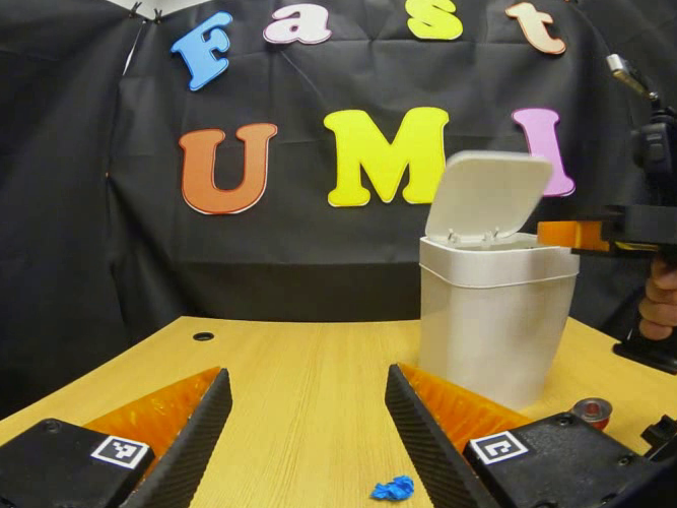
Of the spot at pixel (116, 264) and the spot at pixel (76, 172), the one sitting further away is the spot at pixel (116, 264).
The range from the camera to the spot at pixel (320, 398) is 45.8 centimeters.
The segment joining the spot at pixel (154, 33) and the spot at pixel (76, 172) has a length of 65.3 centimeters.
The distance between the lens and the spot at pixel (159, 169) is 82.9 centimeters.
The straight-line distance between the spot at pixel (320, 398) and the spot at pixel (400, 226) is 52.9 centimeters.
